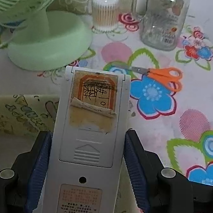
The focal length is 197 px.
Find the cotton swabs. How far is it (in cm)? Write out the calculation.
Pixel: (106, 11)
Endpoints: (91, 10), (119, 10)
Size in the image = 119 - 91 = 28 px
Real size ≈ 5.5 cm
Depth = focal length × real size / size in the image = 197 × 5.5 / 28 = 38.7 cm
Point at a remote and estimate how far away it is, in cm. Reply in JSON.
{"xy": [85, 155], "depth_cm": 10.9}
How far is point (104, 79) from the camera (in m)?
0.124
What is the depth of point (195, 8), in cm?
43.6
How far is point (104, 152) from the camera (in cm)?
11.0
